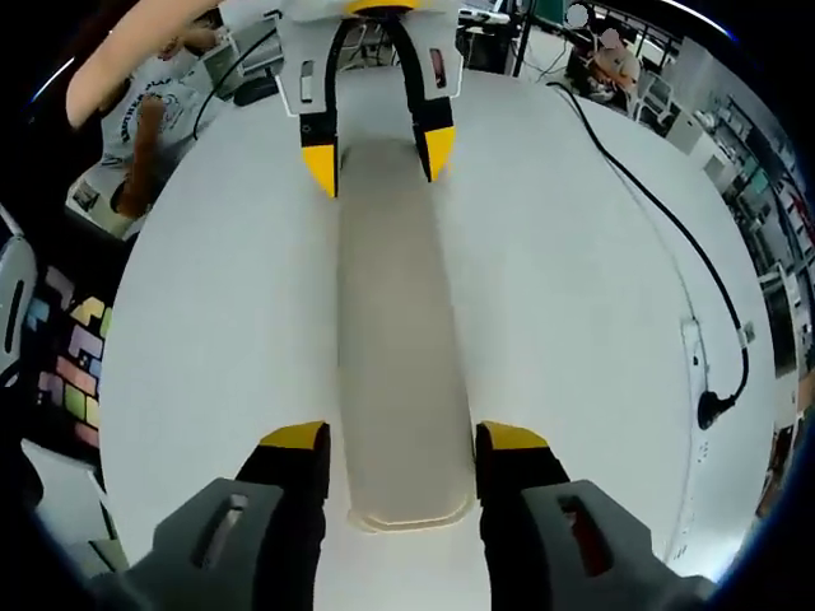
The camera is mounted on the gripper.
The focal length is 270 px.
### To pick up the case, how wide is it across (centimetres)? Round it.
Around 5 centimetres

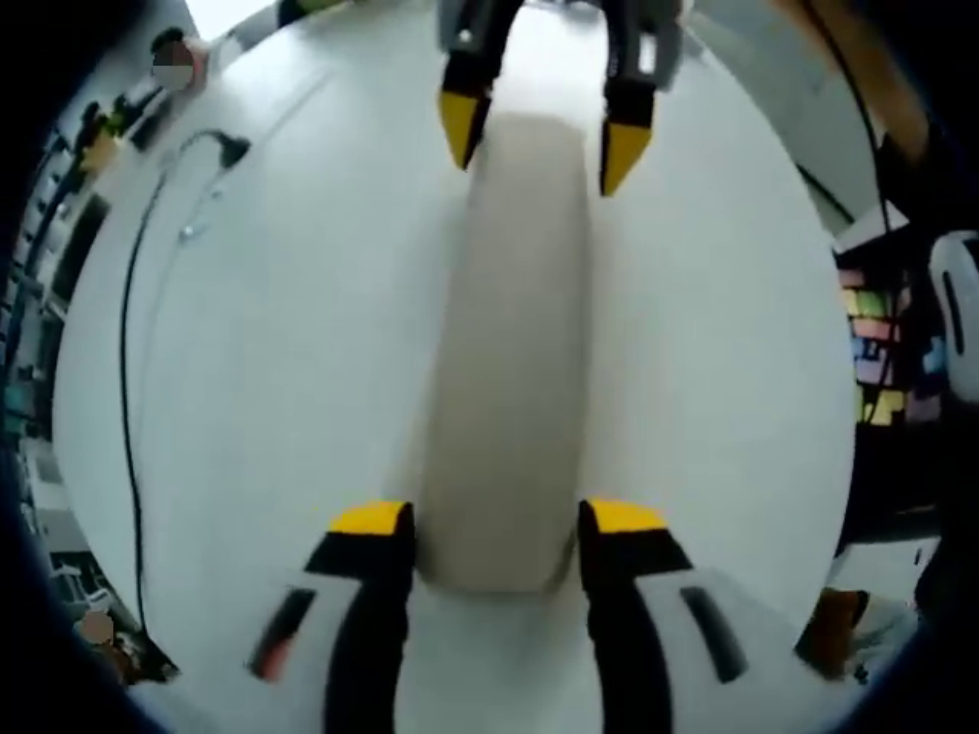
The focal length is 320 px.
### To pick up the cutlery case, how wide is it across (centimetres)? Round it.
Around 5 centimetres

